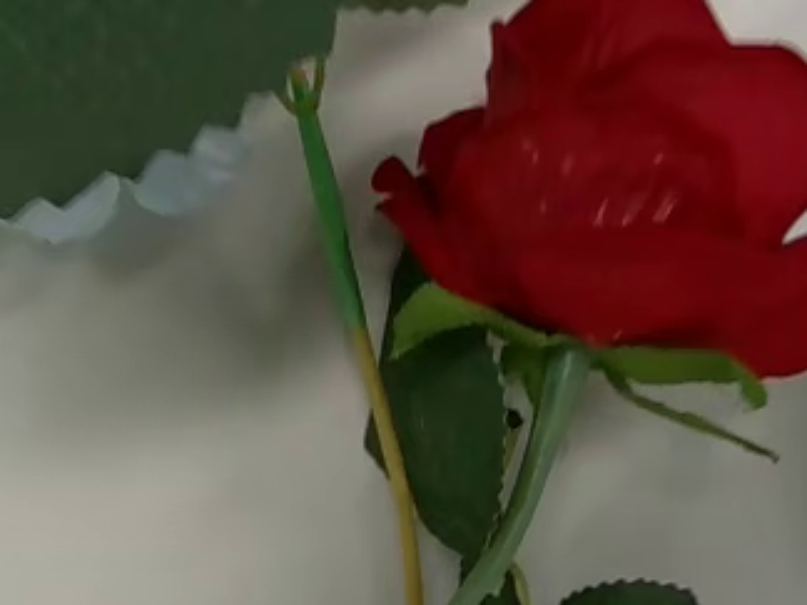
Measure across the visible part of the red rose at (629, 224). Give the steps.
Actual size ≈ 5.7 cm
Edges: (553, 331), (757, 45)
Apparent size = √((757 − 553)² + (331 − 45)²) = 351 px
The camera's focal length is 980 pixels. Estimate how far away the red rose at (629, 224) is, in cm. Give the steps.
Distance from the camera = focal length × actual size / apparent size = 980 × 5.7 / 351 = 15.9 cm
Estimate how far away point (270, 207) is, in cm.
20.6
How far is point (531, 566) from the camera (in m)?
0.22
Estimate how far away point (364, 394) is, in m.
0.21
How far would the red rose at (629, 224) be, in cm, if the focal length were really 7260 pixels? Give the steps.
Distance from the camera = focal length × actual size / apparent size = 7260 × 5.7 / 351 = 117.9 cm
